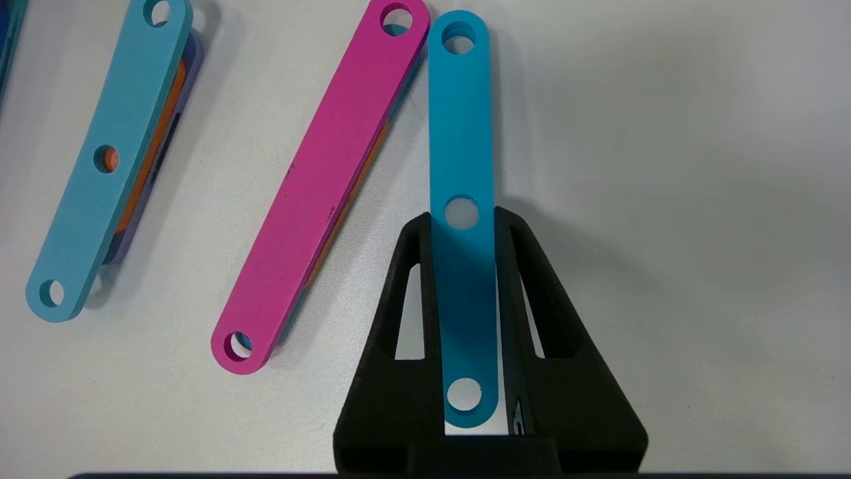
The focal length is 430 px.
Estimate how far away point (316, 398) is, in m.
0.145
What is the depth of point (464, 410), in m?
0.127
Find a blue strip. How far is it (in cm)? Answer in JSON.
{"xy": [463, 200], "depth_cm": 12.8}
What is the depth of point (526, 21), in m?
0.132
